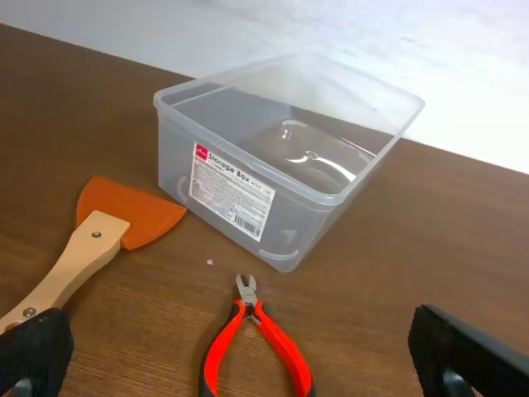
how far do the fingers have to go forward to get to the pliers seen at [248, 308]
Roughly 13.9 centimetres.
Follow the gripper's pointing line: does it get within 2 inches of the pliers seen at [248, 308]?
No
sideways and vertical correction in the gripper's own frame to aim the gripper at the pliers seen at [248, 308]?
0.4 centimetres to the right; 12.4 centimetres down.
